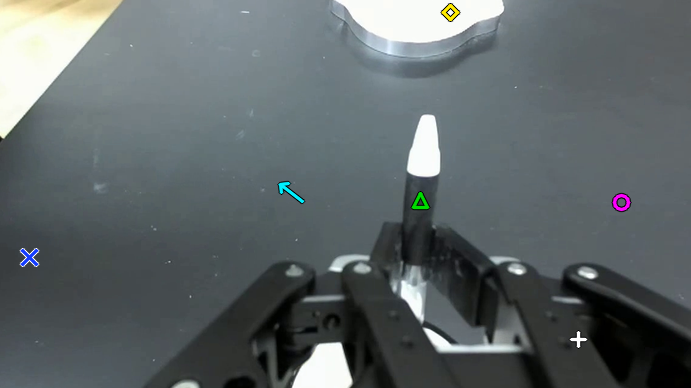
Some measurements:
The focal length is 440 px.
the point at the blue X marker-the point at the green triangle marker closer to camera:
The point at the green triangle marker
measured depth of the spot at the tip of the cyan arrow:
37.4cm
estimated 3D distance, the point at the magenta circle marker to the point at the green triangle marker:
28.6cm
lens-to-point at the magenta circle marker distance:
36.0cm
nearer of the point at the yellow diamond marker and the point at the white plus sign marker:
The point at the white plus sign marker
